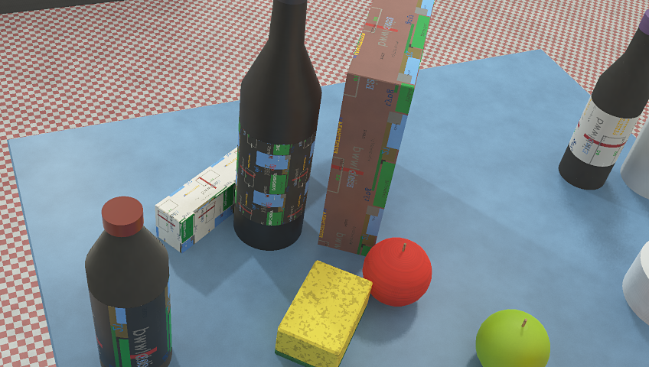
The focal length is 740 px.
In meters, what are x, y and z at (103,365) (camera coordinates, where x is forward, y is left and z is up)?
(0.654, 0.195, -0.162)

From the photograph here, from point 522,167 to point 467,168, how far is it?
7.3 centimetres

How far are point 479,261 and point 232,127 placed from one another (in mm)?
346

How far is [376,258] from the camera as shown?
0.726m

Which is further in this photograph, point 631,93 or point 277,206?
point 631,93

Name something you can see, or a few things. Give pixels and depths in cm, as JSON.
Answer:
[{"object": "bottle", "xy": [129, 290], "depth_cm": 56.6}, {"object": "sponge", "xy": [323, 317], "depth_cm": 68.5}]

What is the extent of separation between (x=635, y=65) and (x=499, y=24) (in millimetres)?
1764

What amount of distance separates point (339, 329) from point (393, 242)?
10.9cm

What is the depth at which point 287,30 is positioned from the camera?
627mm

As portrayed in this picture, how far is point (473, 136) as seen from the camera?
974mm

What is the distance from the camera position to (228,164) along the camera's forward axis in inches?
31.84

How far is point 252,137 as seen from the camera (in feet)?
2.262

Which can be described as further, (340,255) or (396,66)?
(340,255)

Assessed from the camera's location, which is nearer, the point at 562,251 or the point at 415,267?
the point at 415,267

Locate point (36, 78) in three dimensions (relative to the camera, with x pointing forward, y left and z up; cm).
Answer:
(200.1, 78.0, 28.5)

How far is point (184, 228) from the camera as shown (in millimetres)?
748

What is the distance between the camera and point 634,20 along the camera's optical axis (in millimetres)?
2646

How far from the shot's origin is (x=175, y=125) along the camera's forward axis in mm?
919
